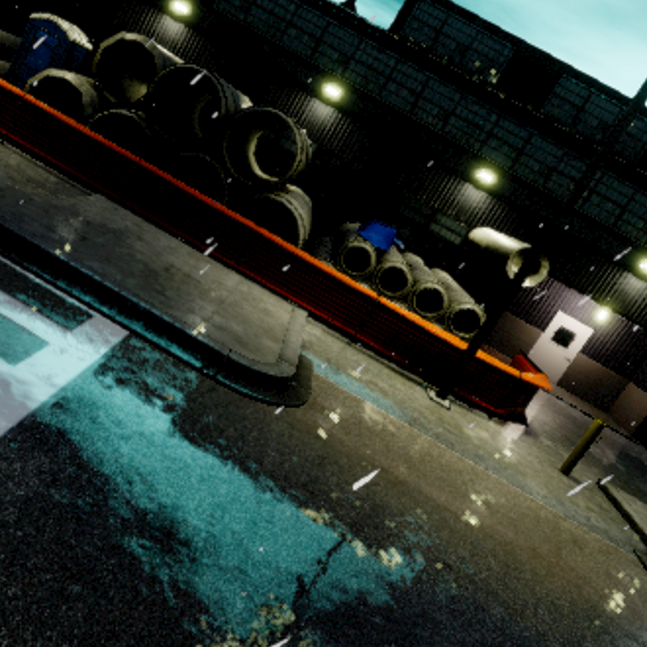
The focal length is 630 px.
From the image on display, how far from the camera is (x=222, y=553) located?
222 inches

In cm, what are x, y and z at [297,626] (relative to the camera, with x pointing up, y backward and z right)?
(-246, -542, -26)

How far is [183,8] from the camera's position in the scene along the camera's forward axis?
20306 mm

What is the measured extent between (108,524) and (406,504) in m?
4.65

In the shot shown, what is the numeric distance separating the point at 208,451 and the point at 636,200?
1978 cm

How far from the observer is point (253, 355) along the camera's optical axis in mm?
9667

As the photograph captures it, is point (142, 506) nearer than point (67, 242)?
Yes

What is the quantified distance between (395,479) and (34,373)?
522 centimetres

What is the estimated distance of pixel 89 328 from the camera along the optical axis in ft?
26.0

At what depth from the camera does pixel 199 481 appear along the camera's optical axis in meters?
6.39

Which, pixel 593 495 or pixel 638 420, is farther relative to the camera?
pixel 638 420

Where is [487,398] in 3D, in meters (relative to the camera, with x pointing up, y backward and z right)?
(-1.61, -14.76, 3.53)

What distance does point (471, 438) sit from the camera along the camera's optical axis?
12.8 m

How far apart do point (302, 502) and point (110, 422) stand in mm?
2323

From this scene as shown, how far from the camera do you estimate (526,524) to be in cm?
1065

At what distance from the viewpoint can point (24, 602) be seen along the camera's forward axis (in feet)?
13.2

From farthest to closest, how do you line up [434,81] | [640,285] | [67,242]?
[640,285] → [434,81] → [67,242]

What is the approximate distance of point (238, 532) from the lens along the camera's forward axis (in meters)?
6.04

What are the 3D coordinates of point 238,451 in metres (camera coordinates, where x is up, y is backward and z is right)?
(-1.47, -7.37, -1.03)

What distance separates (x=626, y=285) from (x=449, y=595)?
18.1 m

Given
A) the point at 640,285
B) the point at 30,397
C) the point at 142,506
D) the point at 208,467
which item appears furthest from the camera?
the point at 640,285

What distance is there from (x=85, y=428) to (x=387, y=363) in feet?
30.2

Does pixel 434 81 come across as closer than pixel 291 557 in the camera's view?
No
